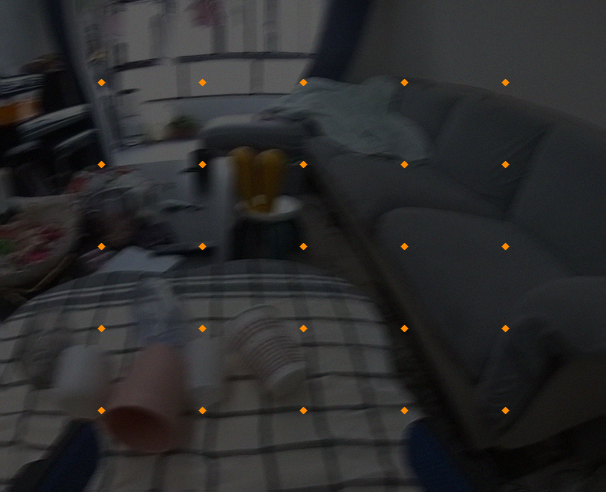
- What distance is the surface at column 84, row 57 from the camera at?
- 270.2 cm.
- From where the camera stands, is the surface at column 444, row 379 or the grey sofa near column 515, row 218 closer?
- The surface at column 444, row 379.
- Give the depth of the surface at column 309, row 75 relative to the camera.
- 316.7 cm.
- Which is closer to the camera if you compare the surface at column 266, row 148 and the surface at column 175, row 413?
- The surface at column 175, row 413.
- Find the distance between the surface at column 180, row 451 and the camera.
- 30.5 cm.
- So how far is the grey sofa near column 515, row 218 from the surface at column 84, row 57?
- 359.3 cm.
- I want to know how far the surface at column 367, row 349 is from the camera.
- 46.5 cm.
